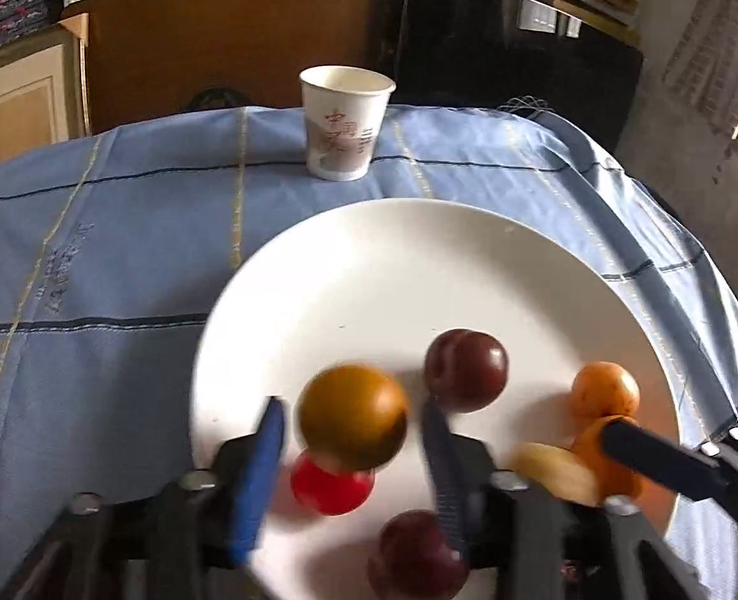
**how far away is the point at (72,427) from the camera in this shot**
14.7 cm

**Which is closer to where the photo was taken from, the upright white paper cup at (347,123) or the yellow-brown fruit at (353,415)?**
the yellow-brown fruit

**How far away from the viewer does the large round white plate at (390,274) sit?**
23.5 cm

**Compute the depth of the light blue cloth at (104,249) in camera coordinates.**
22.7 cm

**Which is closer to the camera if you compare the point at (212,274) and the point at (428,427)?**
the point at (428,427)

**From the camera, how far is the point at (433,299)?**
23.6 cm

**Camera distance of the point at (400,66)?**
95.5 cm

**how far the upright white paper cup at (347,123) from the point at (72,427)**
26.9 cm

